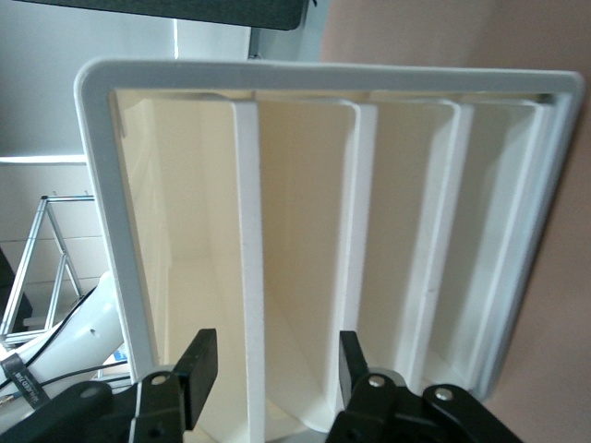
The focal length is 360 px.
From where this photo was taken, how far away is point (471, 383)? Maybe 12.9 in.
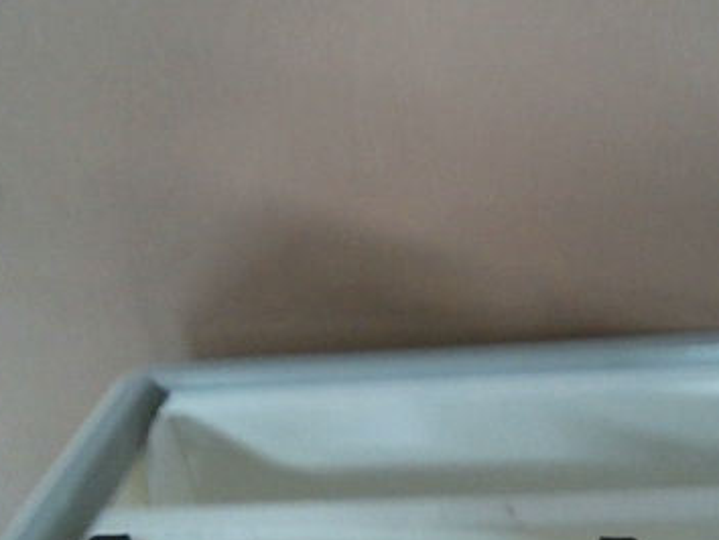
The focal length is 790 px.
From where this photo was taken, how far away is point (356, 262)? Maybe 11.9 in.
